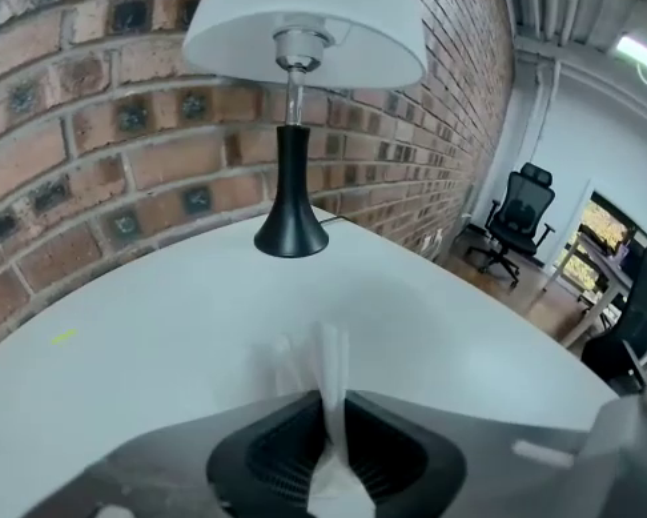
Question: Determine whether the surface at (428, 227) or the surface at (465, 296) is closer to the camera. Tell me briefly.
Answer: The nearer one is the surface at (465, 296).

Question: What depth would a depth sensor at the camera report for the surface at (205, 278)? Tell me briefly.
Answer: Somewhere near 18.7 cm.

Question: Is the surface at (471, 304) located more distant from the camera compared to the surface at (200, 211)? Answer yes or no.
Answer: No

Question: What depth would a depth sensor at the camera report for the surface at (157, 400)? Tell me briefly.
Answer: Maybe 8.6 cm.

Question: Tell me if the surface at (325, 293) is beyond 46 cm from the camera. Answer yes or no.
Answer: No

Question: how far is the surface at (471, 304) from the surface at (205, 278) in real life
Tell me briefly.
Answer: They're about 28.4 cm apart.

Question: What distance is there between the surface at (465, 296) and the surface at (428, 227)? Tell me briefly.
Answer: ~98.0 cm

